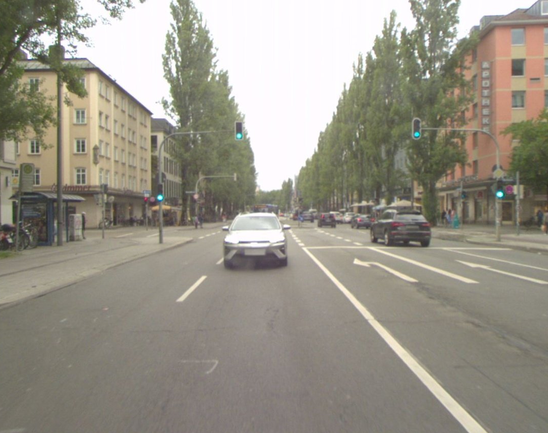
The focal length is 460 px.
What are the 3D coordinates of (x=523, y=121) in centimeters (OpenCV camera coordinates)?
(1940, -732, 3641)

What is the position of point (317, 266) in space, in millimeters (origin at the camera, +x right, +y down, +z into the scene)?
(1229, 1434, 13166)

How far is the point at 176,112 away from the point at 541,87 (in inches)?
1506

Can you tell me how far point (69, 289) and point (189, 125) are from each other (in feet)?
143

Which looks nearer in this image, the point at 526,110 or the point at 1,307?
the point at 1,307

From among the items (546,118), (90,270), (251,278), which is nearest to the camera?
(251,278)

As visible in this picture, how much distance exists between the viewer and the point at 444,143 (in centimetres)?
4226

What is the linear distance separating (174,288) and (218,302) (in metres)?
1.95

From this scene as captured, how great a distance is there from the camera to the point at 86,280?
463 inches

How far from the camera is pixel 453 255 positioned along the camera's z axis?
16.8 m

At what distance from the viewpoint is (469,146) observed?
49.2 meters

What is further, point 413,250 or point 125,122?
point 125,122

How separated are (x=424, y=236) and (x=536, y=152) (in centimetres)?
2092

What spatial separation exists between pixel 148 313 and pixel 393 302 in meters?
4.18

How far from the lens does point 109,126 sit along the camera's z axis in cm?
4940

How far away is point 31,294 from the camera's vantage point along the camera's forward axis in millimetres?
9750

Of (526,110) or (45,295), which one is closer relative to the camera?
(45,295)

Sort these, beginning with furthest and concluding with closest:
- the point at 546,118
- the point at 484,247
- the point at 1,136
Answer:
the point at 546,118
the point at 484,247
the point at 1,136

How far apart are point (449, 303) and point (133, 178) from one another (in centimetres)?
5391

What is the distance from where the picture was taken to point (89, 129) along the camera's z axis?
45486 millimetres

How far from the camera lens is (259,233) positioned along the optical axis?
13287 mm

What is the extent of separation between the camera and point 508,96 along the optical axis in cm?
4243

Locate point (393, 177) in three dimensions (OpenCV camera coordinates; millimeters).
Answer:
(15448, -5024, 60667)
